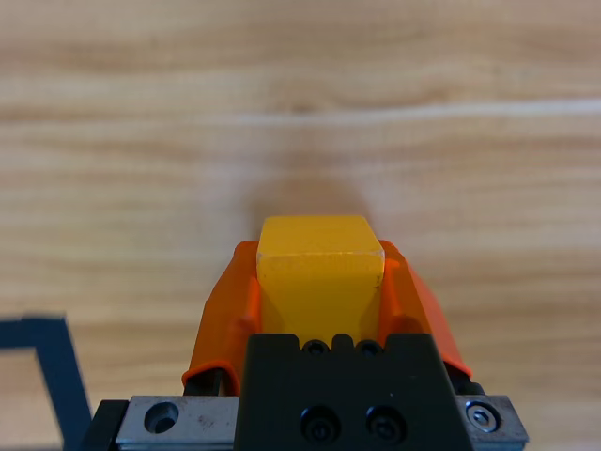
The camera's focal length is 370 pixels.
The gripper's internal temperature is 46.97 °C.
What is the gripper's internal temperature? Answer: The gripper's internal temperature is 46.97 °C.
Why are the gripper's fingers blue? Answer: The gripper's fingers aren't blue; they are orange.
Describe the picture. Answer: A gripper with orange fingers holds a yellow block above a light surface with a wood-grain pattern.
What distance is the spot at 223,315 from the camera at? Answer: about 103 mm
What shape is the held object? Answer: The held object is shaped like a cube.
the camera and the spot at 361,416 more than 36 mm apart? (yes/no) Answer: yes
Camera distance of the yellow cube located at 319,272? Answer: about 115 mm
